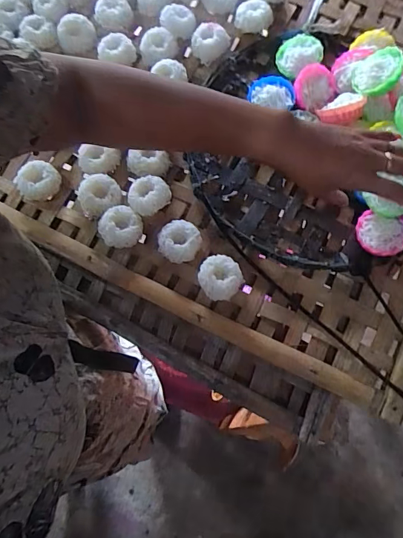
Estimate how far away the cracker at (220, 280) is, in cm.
47.8
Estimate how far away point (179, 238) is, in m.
0.48
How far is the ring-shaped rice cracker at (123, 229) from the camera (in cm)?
49.2
